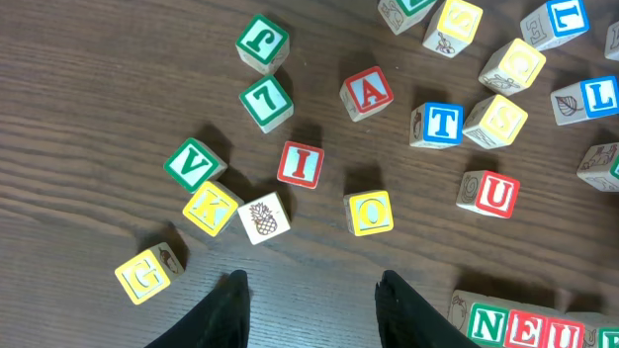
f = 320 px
[INFO] depth at the pineapple-picture cube at (264, 217): 233 mm
[INFO] depth at pixel (278, 203): 234 mm
[INFO] depth at pixel (23, 219): 255 mm
[INFO] depth at pixel (469, 231): 271 mm
[INFO] depth at pixel (18, 85): 259 mm
[INFO] depth at pixel (486, 217): 272 mm
[INFO] depth at pixel (457, 24): 246 mm
[INFO] depth reading for pixel (419, 230): 269 mm
